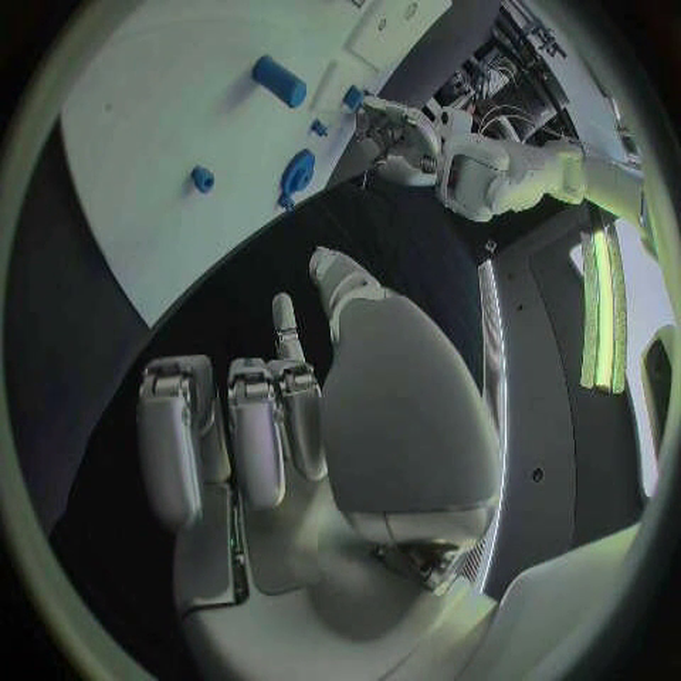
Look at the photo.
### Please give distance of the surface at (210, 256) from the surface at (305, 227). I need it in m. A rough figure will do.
Around 0.65 m, point to point.

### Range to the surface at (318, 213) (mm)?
Approximately 834 mm.

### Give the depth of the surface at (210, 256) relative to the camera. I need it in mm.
Its depth is about 199 mm.

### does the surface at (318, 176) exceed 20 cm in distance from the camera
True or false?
True.

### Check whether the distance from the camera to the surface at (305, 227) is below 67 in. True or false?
True.

